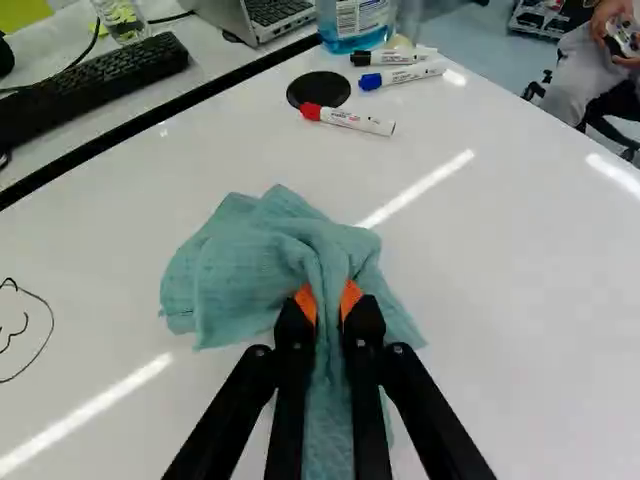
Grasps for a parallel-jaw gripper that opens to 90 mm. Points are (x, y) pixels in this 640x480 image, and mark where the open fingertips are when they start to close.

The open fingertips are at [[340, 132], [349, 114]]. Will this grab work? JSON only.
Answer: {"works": true}

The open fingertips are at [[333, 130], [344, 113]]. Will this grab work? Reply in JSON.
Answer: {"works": true}

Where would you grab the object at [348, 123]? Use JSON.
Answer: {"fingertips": [[340, 139], [355, 109]]}

